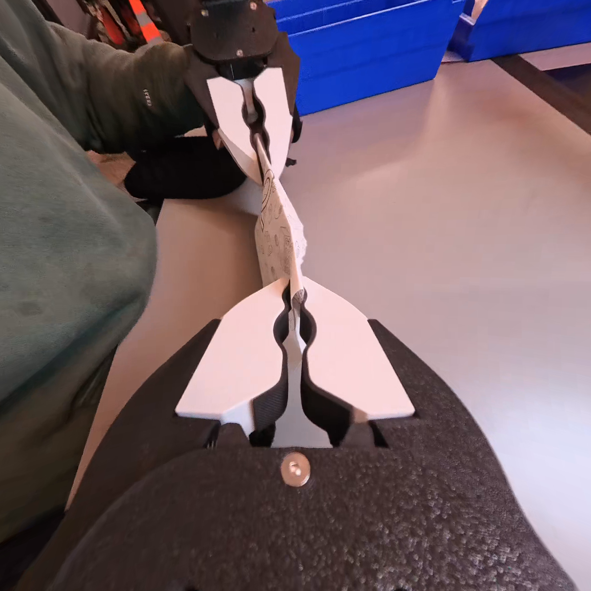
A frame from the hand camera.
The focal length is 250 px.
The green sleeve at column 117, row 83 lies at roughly 12 inches from the camera.
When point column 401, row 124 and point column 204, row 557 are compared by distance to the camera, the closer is point column 204, row 557.
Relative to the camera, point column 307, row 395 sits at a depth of 3 inches.
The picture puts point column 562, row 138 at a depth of 12 inches.
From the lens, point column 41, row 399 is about 7 inches away.
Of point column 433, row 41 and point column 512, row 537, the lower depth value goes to point column 512, row 537.
